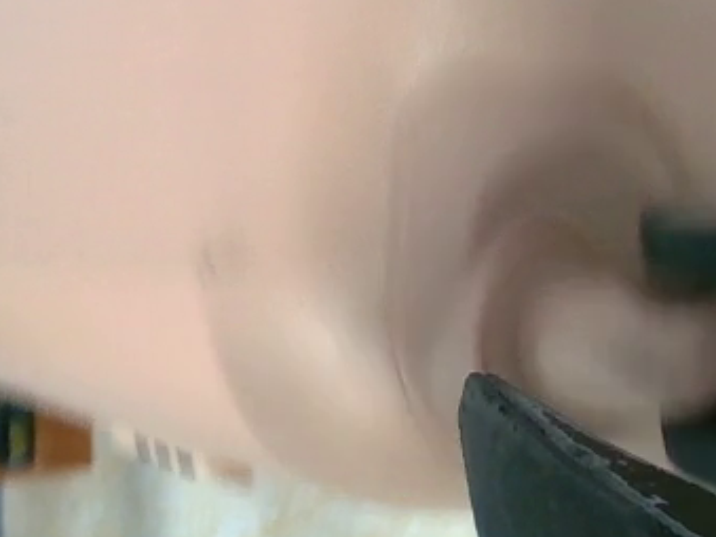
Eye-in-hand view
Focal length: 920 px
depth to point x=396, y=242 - 7.2in
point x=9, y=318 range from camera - 12.5in
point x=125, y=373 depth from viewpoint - 10.0in
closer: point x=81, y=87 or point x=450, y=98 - Point x=450, y=98
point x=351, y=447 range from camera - 7.6in
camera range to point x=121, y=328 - 9.9in
